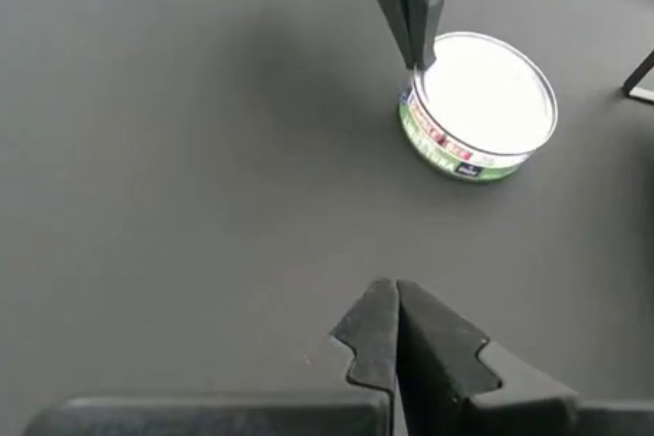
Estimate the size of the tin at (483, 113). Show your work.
Actual span ~ 7.2 cm
Opposite edges: (422, 72), (535, 149)
Span in the image = sqrt((535 - 422)**2 + (149 - 72)**2) = 137 px
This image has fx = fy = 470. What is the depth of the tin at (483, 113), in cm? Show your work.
Distance = focal length * actual span / span in the image = 470 * 7.2 / 137 = 24.7 cm
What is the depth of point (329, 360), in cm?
6.6
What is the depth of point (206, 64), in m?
0.260
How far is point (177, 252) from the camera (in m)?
0.208
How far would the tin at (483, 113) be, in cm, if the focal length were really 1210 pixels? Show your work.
Distance = focal length * actual span / span in the image = 1210 * 7.2 / 137 = 63.6 cm
